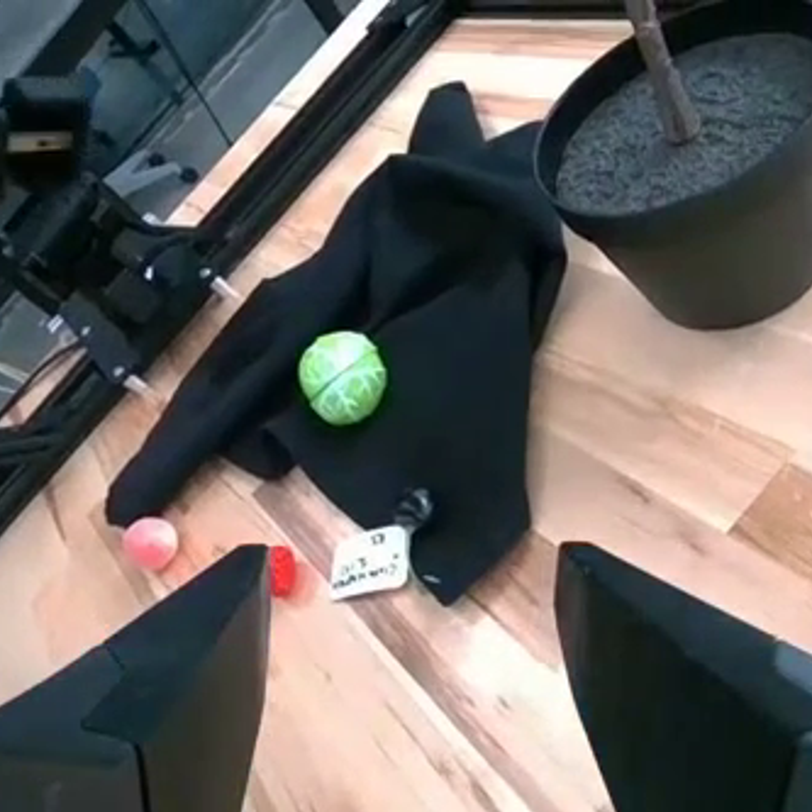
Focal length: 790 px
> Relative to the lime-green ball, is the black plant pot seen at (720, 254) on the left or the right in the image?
right
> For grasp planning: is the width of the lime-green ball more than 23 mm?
yep
